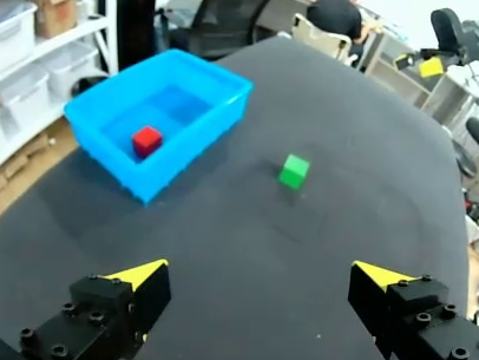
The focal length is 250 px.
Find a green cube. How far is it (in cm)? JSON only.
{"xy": [294, 169], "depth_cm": 32.9}
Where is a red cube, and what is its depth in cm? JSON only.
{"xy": [146, 138], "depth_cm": 29.4}
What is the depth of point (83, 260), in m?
0.205
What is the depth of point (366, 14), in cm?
220.7
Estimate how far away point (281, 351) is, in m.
0.204
